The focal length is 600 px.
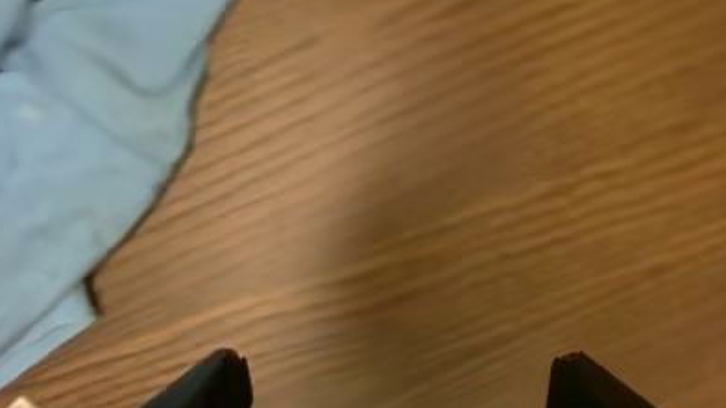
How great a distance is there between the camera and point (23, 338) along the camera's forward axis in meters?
0.32

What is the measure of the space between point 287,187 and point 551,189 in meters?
0.15

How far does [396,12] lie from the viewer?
327 mm

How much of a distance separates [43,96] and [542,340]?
294 millimetres

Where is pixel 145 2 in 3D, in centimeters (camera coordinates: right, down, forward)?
(-11.4, -10.6, 31.6)

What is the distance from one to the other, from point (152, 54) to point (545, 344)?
0.27 meters

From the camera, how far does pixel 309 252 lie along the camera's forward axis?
1.082 feet

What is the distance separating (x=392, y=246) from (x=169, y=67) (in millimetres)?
153

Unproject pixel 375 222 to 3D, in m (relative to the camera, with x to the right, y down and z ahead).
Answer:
(0.008, 0.010, 0.330)

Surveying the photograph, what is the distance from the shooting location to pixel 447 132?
12.99 inches

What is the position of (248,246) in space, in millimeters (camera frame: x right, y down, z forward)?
(-61, 22, 329)

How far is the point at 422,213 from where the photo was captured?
331mm

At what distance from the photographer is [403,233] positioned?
1.086ft

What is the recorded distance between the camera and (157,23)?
0.32m

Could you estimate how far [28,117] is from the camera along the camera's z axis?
308 millimetres

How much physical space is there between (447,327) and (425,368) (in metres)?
0.03

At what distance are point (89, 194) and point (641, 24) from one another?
0.32 metres

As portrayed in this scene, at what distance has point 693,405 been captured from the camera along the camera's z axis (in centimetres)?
33.9
